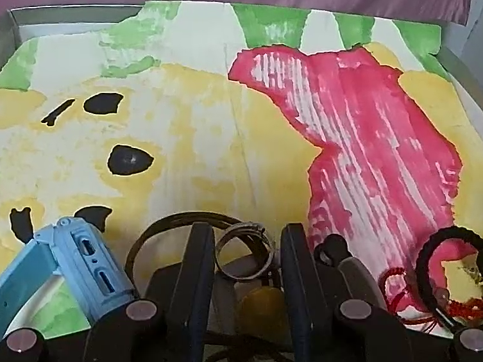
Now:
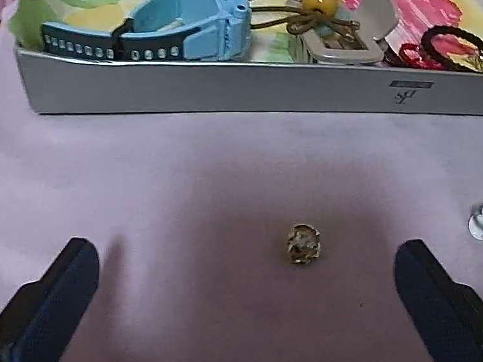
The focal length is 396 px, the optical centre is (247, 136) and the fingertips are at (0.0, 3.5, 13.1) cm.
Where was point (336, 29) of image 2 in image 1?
[284, 361]
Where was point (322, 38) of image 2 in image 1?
out of view
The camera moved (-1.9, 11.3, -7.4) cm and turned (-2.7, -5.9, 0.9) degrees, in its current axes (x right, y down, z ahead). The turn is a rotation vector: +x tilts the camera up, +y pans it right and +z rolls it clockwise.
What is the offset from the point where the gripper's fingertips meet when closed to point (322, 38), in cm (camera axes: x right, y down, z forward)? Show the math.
Match in image 1: out of view, so can't triangulate
Estimated depth: about 17.8 cm
Right of the camera: about 3.5 cm
Down from the camera: about -4.6 cm
Offset = (right, down, depth) - fingertips = (3.5, -4.6, 17.8) - (0.0, 3.5, 13.1) = (3.5, -8.1, 4.7) cm
Between the fingers? no
